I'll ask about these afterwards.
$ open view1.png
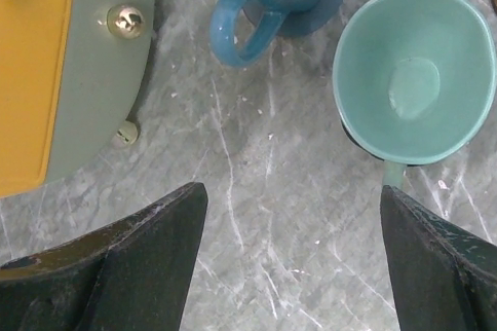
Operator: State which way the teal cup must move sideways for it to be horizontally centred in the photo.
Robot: left
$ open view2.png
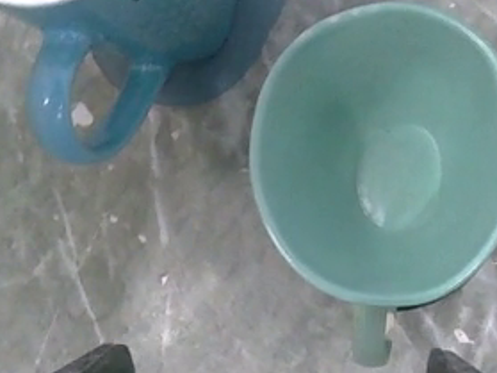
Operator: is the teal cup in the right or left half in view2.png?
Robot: right
